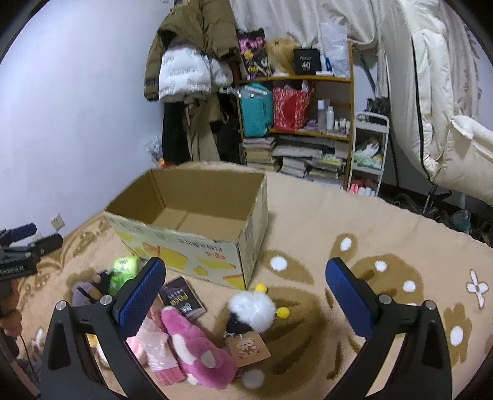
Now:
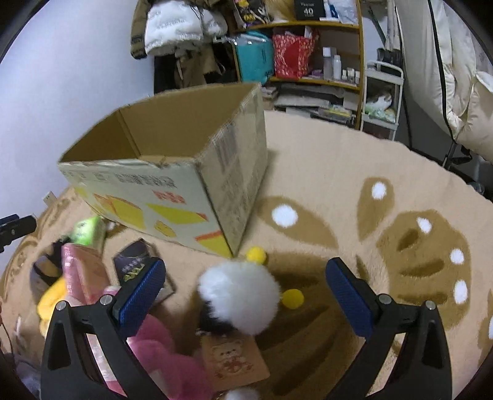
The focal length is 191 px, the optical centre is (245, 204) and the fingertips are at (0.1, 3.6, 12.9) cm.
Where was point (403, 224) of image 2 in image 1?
[361, 267]
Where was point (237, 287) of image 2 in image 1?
[253, 304]
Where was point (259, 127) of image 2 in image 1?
[263, 205]
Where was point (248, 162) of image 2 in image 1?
[257, 230]
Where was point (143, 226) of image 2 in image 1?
[181, 268]
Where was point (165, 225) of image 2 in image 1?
[203, 268]
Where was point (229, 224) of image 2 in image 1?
[246, 270]
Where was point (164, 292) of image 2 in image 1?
[199, 311]
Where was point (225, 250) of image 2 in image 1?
[242, 285]
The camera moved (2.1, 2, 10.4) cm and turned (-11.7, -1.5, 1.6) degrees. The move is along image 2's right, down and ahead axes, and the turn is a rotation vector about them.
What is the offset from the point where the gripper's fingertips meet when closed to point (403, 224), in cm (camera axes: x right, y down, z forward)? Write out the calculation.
Match in image 1: (361, 267)
Lens distortion: too large to triangulate
Estimated depth ~ 15.4 cm
Right of the camera ~ 17.2 cm
Down from the camera ~ 2.2 cm
From the fingertips = (right, down, depth) - fingertips = (17.2, 2.2, 15.4) - (0.1, 3.6, 12.9) = (17.1, -1.4, 2.5) cm
Would the fingertips close on that exact spot? no
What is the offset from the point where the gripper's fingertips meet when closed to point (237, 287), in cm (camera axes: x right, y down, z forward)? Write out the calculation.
Match in image 1: (253, 304)
Lens distortion: too large to triangulate
Estimated depth ~ 11.2 cm
Right of the camera ~ -0.5 cm
Down from the camera ~ 5.3 cm
From the fingertips = (right, down, depth) - fingertips = (-0.5, 5.3, 11.2) - (0.1, 3.6, 12.9) = (-0.6, 1.7, -1.7) cm
Would the fingertips close on that exact spot? maybe
